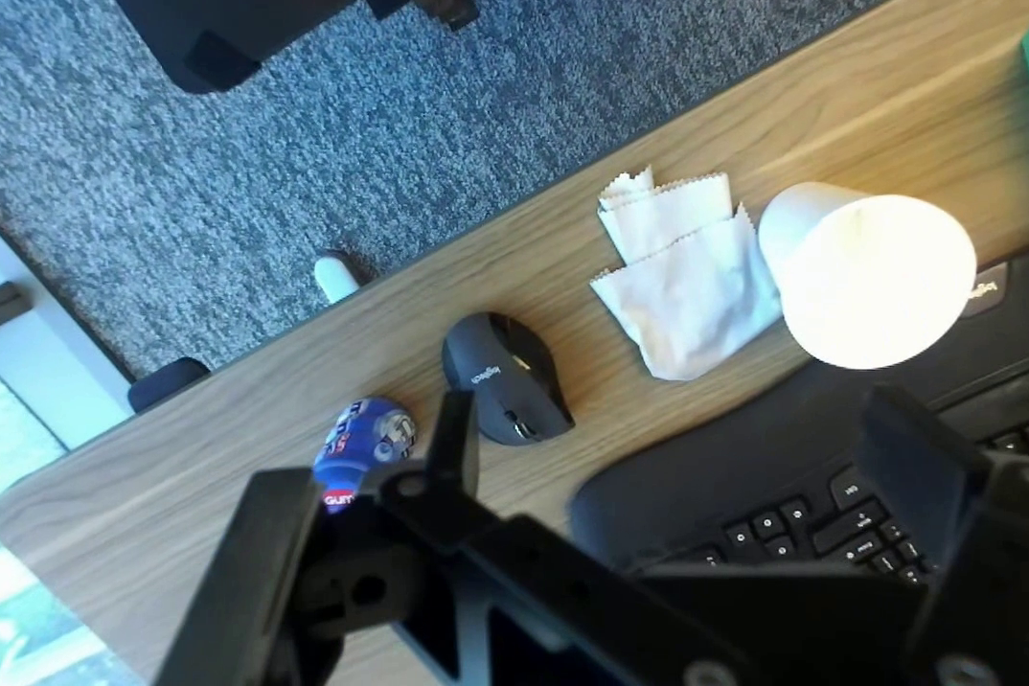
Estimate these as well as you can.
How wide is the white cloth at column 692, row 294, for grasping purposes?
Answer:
10.2 centimetres
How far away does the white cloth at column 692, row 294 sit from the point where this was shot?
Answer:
44.8 centimetres
